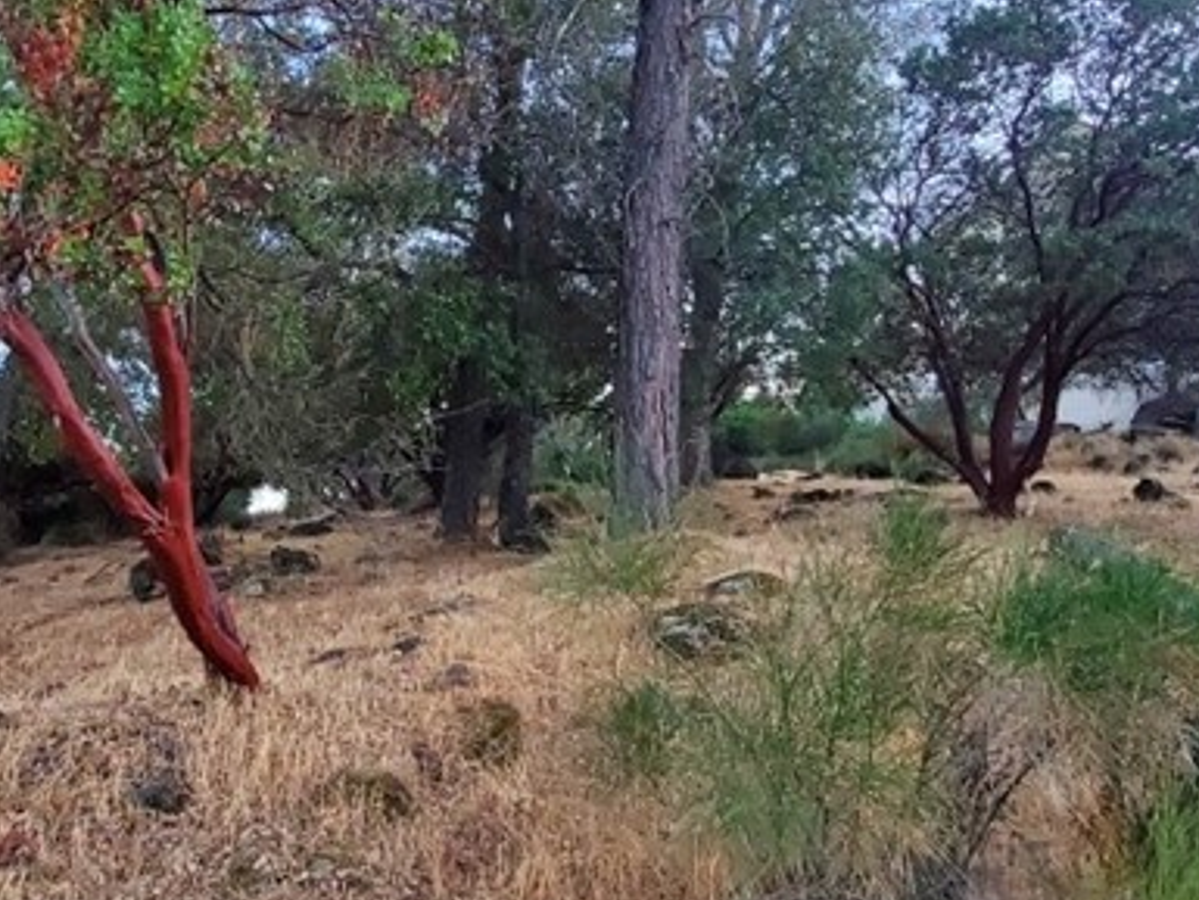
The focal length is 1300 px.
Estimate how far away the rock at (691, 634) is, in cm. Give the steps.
Edge pixels: (650, 630), (744, 630)
Actual size ≈ 29.7 cm
Size in the image = 744 - 650 = 94 px
Depth = focal length × actual size / size in the image = 1300 × 29.7 / 94 = 410.7 cm
